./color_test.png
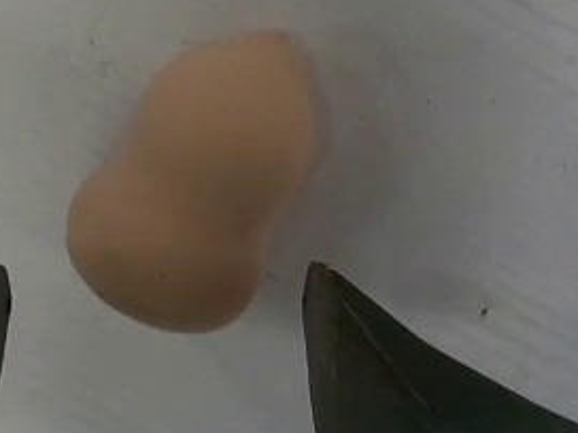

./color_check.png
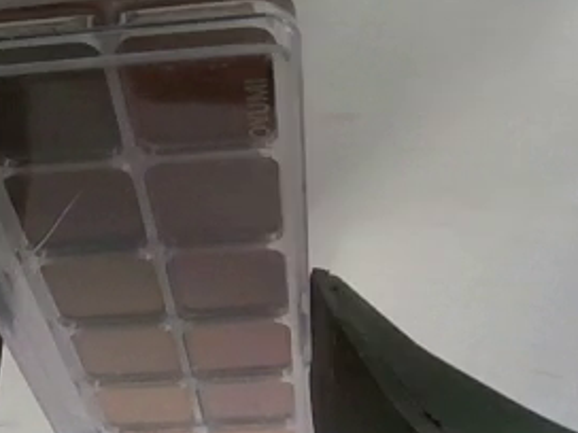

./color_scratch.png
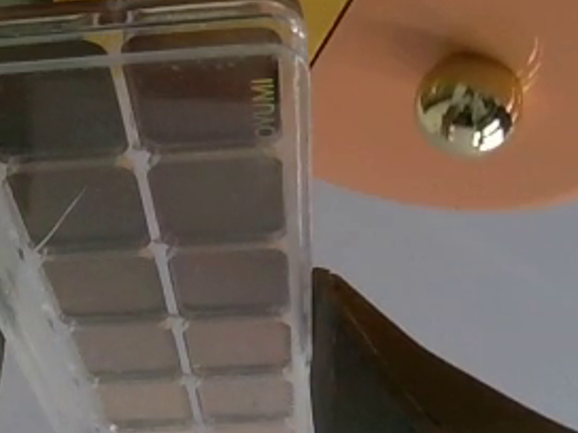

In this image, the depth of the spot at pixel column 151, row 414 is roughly 16.7 centimetres.
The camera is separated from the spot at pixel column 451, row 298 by 52.9 centimetres.
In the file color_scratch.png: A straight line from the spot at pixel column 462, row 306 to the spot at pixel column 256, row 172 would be 43.2 centimetres long.
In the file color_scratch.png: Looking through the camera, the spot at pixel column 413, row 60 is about 20.2 centimetres away.
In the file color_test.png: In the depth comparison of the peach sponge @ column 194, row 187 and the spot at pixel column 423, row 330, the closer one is the peach sponge @ column 194, row 187.
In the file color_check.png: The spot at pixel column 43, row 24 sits 10.6 centimetres from the camera.
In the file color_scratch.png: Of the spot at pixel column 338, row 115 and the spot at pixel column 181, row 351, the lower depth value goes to the spot at pixel column 181, row 351.
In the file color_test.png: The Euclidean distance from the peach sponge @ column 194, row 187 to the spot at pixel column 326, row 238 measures 4.0 centimetres.
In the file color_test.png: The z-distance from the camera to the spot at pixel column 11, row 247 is 18.3 centimetres.
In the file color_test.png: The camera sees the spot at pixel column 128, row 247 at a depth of 14.5 centimetres.
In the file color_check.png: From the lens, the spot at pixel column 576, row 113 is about 14.9 centimetres away.
